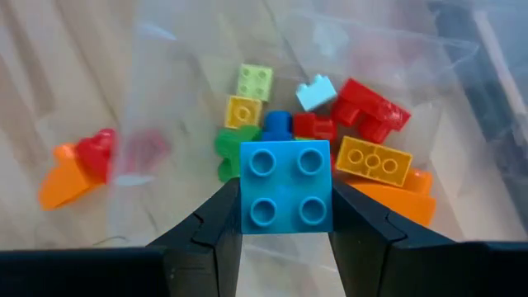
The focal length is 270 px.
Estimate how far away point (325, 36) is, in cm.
27.2
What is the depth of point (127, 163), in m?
0.31
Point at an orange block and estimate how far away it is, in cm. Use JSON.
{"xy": [68, 182], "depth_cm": 28.8}
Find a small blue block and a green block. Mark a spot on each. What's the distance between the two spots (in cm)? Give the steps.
Small blue block: pixel (285, 166), depth ≈ 9.3 cm
Green block: pixel (256, 75), depth ≈ 26.1 cm
Offset in the image plane ≈ 7.8 cm
Depth offset = 26.1 − 9.3 = 16.8 cm
Straight-line distance = √(offset in the image plane² + depth offset²) = √(7.8² + 16.8²) = 18.5 cm
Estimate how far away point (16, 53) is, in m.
0.32
